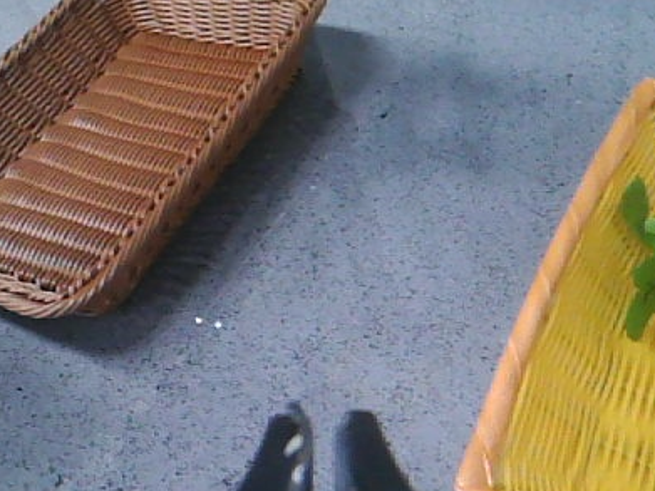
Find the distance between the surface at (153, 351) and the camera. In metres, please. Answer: Around 0.518 metres.
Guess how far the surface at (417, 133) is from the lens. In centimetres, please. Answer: Around 59.8 centimetres.
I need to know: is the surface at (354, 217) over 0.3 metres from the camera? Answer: Yes.
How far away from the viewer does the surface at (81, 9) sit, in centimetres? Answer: Around 70.1 centimetres.
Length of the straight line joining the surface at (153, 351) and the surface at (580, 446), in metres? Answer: Around 0.262 metres.
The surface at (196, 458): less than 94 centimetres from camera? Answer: Yes.
